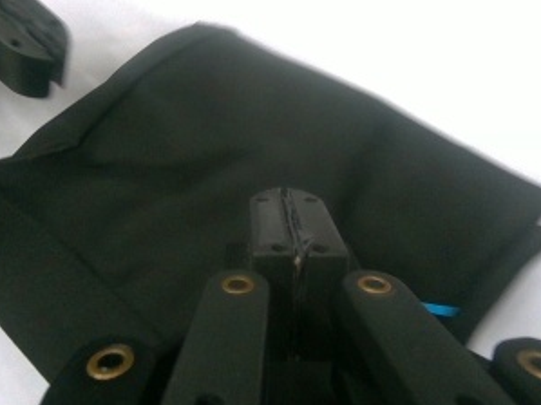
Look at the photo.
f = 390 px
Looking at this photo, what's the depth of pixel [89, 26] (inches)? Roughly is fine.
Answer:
Roughly 11 in.
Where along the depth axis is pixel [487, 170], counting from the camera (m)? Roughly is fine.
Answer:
It's 0.19 m away.
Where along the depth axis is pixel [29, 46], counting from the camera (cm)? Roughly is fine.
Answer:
13 cm or so.
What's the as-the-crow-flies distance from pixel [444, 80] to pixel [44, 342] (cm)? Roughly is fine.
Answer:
Approximately 23 cm.
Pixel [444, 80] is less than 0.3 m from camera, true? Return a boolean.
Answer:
true
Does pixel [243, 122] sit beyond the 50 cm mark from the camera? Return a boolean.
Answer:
false
